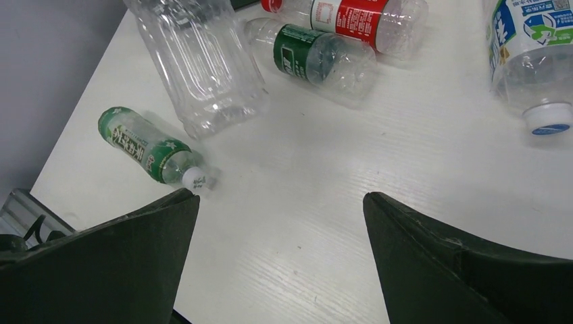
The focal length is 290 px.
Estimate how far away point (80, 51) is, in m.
0.618
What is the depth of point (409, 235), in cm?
9.5
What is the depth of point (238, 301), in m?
0.350
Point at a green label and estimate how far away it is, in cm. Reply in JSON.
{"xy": [295, 40], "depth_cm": 34.8}
